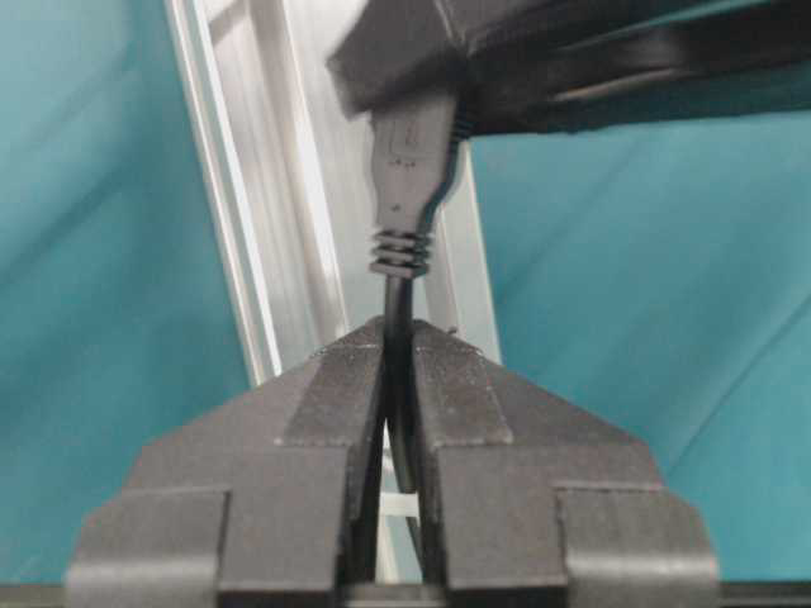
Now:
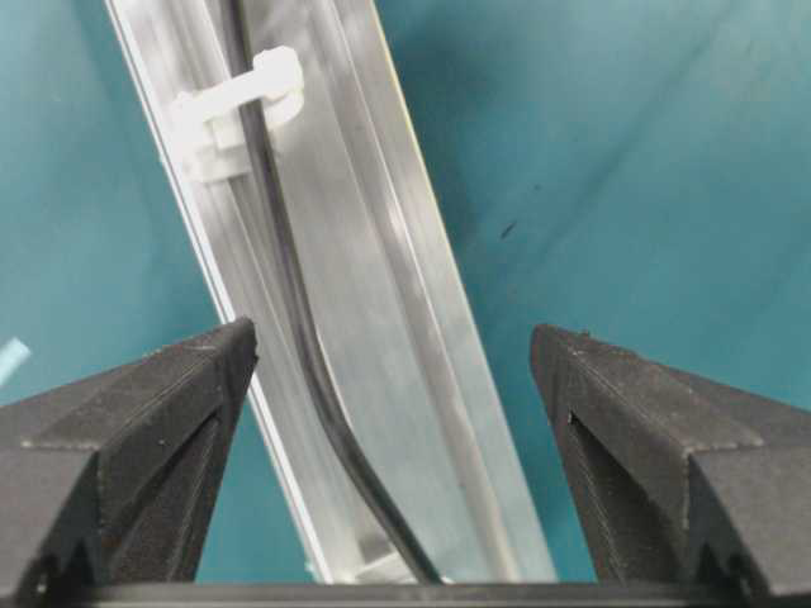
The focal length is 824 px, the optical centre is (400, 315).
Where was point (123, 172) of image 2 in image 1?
out of view
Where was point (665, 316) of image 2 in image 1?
[641, 210]
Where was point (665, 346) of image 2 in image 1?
[637, 241]
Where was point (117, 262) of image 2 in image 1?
[88, 44]
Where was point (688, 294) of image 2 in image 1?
[664, 192]
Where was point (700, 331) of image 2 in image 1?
[669, 231]
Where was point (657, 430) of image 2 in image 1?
on the gripper
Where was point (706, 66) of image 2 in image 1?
out of view
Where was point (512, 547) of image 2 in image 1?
hidden
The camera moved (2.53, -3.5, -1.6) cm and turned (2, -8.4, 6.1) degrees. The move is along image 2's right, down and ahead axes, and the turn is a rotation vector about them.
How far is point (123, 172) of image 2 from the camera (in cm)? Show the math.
Match in image 1: out of view, so can't triangulate
Depth: about 21.4 cm
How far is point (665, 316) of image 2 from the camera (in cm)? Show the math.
Match in image 1: (641, 210)
Lens distortion: small
Without the rotation = (641, 210) rotated by (-2, 8.4, -6.1) degrees = (765, 201)
Parallax in y = 201 - 316 = -115 px
Pixels from centre = 201 - 315 = -114 px
Depth = (focal length * move down - pixels from centre * move ahead) / parallax = (824 * (-3.5) - (-114) * (-1.6)) / (-115) = (-2884 - 182.4) / (-115) = -3066.4 / (-115) = 26.7 cm
